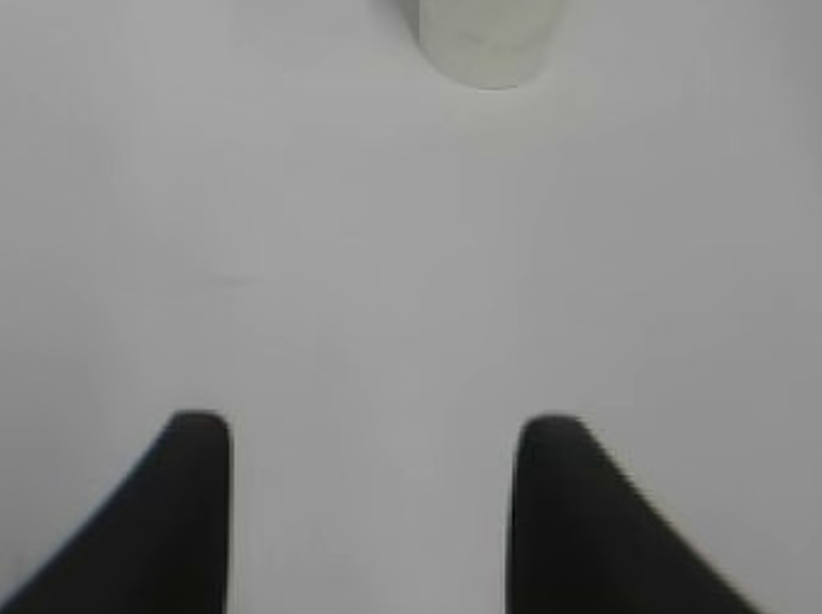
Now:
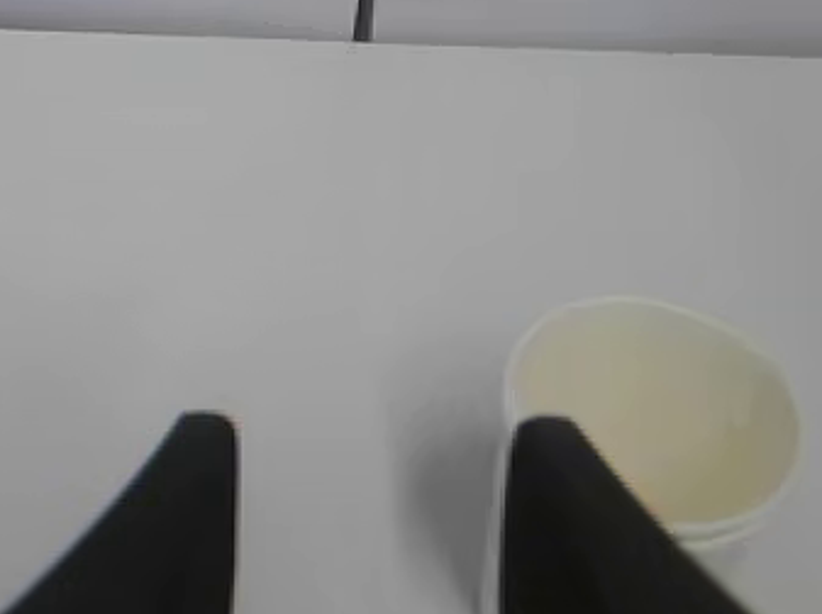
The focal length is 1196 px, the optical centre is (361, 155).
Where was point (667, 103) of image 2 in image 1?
out of view
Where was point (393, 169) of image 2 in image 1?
out of view
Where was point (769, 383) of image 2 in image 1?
out of view
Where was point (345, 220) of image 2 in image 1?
out of view
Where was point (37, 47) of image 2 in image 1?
out of view
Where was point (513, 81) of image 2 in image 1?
out of view
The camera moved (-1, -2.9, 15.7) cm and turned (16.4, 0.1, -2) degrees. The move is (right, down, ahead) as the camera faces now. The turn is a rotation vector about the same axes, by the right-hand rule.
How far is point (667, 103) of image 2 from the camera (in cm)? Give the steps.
Same point in image 1: out of view, so can't triangulate
Depth ≈ 55.8 cm
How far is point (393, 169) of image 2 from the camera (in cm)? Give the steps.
Same point in image 1: out of view, so can't triangulate
Depth ≈ 49.3 cm
